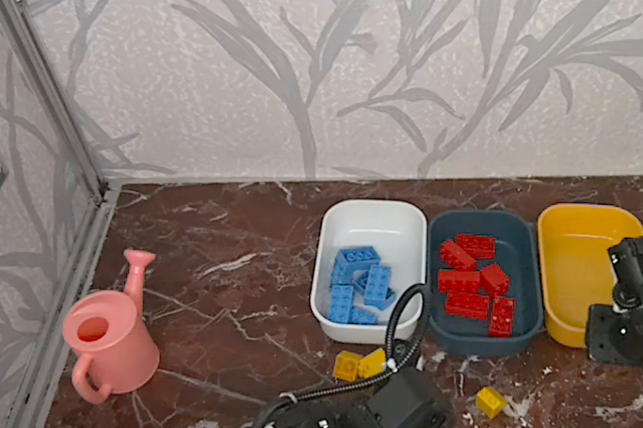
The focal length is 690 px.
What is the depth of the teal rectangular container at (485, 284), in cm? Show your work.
Real size ~ 22.9 cm
Edge pixels: (485, 211), (485, 356)
Apparent size = 356 - 211 = 145 px
Distance = focal length * real size / apparent size = 690 * 22.9 / 145 = 109.0 cm
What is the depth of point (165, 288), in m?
1.092
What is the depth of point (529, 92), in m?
1.142
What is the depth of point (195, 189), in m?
1.247
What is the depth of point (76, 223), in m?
1.223
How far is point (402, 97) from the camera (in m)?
1.141
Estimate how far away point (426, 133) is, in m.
1.200
